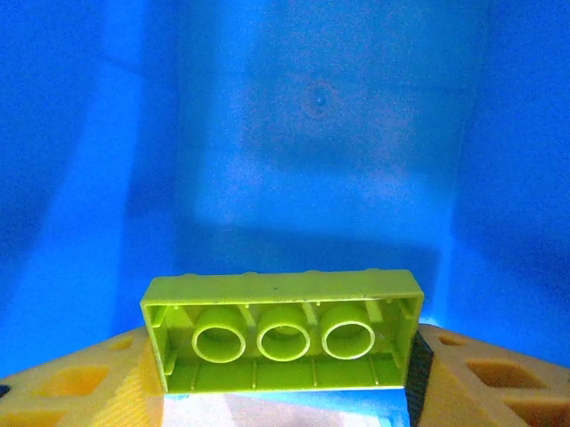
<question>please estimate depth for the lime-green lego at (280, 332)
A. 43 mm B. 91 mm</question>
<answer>B</answer>
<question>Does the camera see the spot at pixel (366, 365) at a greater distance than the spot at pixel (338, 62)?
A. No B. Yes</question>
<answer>A</answer>
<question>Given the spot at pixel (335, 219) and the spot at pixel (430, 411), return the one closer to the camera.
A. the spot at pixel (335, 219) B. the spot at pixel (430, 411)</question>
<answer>B</answer>
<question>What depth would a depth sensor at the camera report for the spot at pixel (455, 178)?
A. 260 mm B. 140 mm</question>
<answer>B</answer>
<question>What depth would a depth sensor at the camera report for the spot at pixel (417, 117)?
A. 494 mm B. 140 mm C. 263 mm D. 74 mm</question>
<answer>B</answer>
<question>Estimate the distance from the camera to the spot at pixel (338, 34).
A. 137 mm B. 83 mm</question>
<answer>A</answer>
